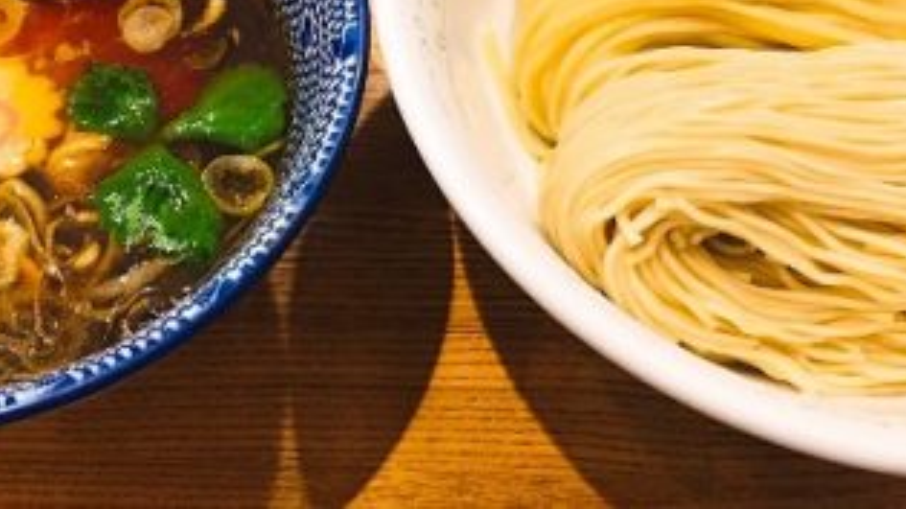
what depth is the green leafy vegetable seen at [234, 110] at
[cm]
43.8 centimeters
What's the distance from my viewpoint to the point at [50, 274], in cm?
42.7 centimeters
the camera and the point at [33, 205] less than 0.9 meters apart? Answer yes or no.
yes
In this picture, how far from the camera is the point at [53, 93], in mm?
457 millimeters
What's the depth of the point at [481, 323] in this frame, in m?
0.450 meters
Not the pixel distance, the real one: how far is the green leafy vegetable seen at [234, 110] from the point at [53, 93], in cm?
4.5 centimeters
